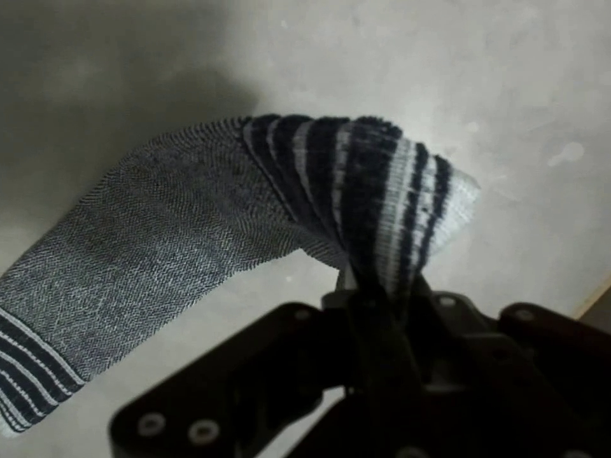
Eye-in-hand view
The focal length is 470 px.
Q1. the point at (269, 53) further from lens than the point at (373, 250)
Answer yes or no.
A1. Yes

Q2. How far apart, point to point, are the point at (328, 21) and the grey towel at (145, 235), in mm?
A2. 256

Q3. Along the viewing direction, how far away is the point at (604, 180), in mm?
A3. 462

